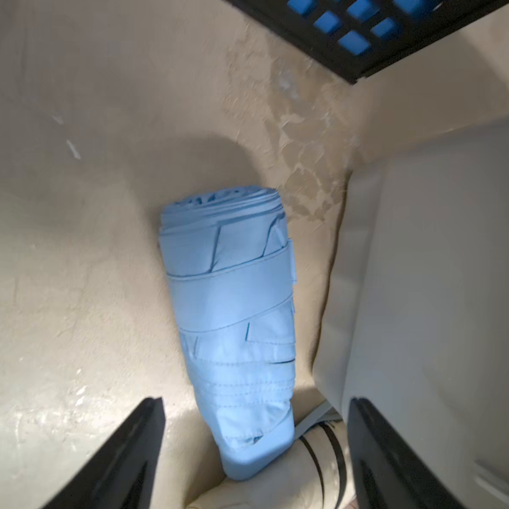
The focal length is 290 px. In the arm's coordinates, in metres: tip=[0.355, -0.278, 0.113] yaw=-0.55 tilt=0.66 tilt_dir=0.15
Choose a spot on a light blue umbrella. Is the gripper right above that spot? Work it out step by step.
Light blue umbrella: at (235, 312)
Going straight down, the gripper lands at: (199, 350)
Error right in the picture ≈ 0.016 m
Error up in the picture ≈ 0.018 m
Picture right, in the arm's axes = (cos(yaw), sin(yaw)) = (cos(-0.55), sin(-0.55)) = (0.853, -0.523)
Picture up, in the arm's axes = (-sin(yaw), cos(yaw)) = (0.523, 0.853)
Move = error right × picture right + error up × picture up = 0.016 × (0.853, -0.523) + 0.018 × (0.523, 0.853) = (0.023, 0.007) m
New position = tip + move = (0.355, -0.278) + (0.023, 0.007) = (0.378, -0.271) m
Distance to move = √(0.023² + 0.007²) = 0.024 m
Lined up (within 0.02 m)? 0.024 ≥ 0.02, so no
